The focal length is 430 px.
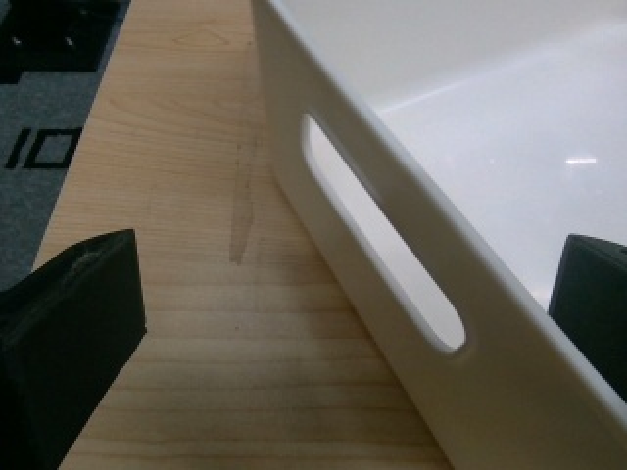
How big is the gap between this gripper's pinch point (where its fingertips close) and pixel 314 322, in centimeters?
5.5

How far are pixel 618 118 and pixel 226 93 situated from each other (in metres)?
0.203

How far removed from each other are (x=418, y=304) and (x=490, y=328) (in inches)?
3.35

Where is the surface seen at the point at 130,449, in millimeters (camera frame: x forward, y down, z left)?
(135, 70, 59)

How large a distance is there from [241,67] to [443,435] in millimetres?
200

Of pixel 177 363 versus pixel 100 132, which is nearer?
pixel 177 363

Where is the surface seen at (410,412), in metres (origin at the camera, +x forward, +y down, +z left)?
(0.145, 0.061, -0.033)

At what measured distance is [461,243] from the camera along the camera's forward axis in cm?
7.8

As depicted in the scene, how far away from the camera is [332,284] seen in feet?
0.551

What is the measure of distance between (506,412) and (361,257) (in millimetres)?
56

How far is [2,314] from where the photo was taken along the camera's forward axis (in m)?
0.059

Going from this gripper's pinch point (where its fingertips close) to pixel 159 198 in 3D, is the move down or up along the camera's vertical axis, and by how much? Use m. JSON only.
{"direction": "up", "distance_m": 0.022}

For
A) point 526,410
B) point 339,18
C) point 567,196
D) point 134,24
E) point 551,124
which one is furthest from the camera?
point 134,24

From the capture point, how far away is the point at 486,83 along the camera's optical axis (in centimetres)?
22.4

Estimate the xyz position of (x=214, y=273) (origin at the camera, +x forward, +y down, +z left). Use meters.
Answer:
(0.168, 0.015, 0.039)

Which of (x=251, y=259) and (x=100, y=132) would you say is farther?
(x=100, y=132)

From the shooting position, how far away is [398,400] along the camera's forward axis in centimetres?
14.7

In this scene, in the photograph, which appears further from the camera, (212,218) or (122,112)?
(122,112)

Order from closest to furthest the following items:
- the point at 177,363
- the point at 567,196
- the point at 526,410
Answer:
the point at 526,410, the point at 177,363, the point at 567,196

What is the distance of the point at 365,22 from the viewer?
6.99 inches

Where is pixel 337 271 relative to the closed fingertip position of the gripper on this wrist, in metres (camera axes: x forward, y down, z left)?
(0.048, 0.007, -0.001)

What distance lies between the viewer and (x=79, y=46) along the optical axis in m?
1.137

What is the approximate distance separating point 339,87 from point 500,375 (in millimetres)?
69

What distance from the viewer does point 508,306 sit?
7.3 cm

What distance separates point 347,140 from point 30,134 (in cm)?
113.3

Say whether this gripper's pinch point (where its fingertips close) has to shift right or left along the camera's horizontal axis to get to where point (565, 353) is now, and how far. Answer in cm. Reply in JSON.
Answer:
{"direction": "right", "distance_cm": 3.1}

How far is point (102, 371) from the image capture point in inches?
2.91
